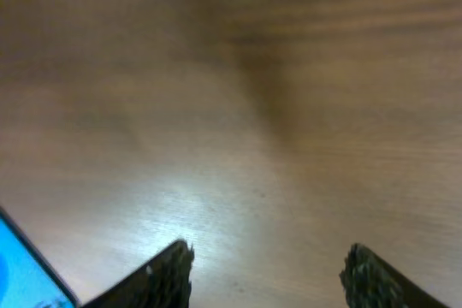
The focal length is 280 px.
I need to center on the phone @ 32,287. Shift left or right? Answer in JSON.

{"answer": "left"}

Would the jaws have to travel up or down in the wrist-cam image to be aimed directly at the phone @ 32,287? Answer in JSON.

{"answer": "down"}

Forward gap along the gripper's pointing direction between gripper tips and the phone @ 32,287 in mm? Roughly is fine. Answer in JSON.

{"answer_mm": 27}

